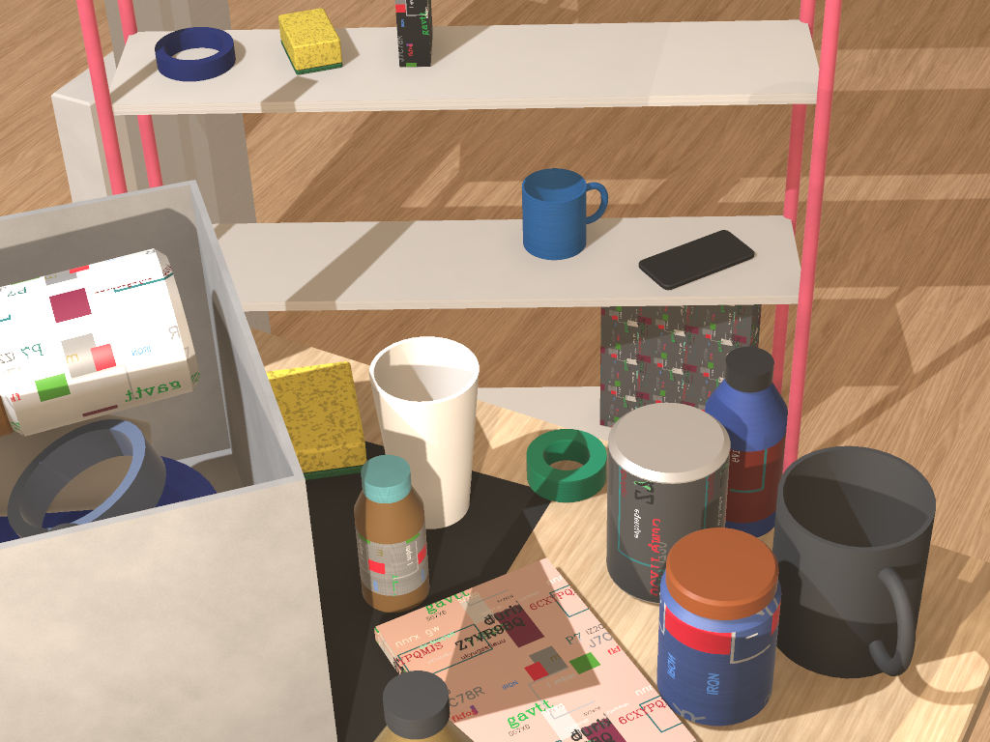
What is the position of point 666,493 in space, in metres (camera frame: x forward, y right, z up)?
(1.089, 0.102, -0.073)

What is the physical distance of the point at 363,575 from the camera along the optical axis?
1.15 metres

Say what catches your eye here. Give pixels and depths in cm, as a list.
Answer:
- sponge (321, 417): 126.5 cm
- mug (848, 584): 105.2 cm

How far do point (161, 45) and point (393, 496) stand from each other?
135.6 cm

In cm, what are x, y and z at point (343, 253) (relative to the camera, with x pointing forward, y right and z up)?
(251.7, -20.8, 16.1)

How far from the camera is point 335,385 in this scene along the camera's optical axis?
1.29 m

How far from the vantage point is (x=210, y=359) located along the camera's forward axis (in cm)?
122.8

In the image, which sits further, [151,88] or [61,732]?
[151,88]

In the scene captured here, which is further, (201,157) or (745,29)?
(201,157)

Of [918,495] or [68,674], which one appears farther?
[918,495]

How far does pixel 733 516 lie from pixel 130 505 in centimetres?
38.9

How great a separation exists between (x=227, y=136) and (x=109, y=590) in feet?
5.75

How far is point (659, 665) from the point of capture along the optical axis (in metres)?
1.07

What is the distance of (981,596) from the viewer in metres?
1.15

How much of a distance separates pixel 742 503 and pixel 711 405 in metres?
0.07

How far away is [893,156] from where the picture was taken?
3269mm

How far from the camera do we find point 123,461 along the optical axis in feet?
3.75

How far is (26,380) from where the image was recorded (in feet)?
3.45
